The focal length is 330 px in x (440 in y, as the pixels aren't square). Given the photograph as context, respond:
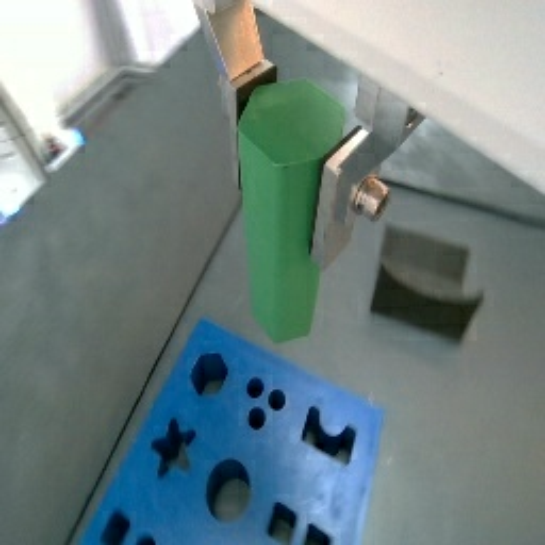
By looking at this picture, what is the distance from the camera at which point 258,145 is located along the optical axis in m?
0.12

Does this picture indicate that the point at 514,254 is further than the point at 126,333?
Yes

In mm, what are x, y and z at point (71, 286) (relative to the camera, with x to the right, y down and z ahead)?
(-226, 10, 384)

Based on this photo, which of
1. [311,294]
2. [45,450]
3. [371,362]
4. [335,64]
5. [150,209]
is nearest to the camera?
[311,294]

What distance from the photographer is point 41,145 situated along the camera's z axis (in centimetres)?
49.1

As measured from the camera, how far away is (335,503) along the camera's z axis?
307 mm

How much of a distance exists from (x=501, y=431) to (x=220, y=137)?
514 millimetres

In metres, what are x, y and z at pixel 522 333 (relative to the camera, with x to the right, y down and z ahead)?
(0.344, 0.059, 0.443)

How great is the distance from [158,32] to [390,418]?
962 millimetres

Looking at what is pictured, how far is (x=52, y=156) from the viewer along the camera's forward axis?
498 mm

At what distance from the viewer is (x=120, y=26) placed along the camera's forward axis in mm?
915

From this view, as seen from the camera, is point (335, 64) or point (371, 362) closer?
point (371, 362)

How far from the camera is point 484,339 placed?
44.1cm

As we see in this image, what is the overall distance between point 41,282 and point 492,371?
1.781ft

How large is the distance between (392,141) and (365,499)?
28.5 centimetres

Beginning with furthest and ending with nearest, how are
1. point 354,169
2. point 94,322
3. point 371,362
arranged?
1. point 371,362
2. point 94,322
3. point 354,169

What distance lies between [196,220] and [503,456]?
45.7cm

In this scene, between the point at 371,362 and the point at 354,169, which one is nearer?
the point at 354,169

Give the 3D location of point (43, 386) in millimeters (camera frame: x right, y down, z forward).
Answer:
(-234, 88, 348)

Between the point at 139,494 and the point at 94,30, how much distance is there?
0.94 m

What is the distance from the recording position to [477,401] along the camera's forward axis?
40.0 centimetres

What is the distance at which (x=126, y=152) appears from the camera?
1.510 ft

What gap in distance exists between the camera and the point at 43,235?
37.2cm
